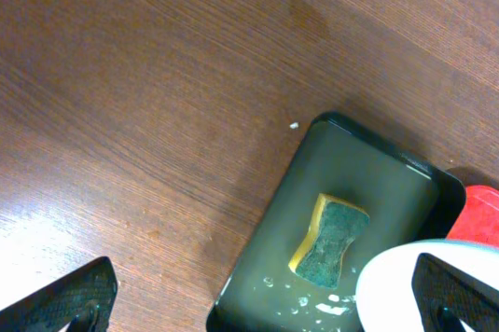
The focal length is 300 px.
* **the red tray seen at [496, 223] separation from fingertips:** 15.5 inches.
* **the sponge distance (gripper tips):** 9.6 inches.
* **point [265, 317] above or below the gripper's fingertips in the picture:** Below.
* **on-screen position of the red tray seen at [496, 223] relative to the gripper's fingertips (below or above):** Above.
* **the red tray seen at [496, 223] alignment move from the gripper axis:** Right by 11.1 inches, then down by 6.0 inches.
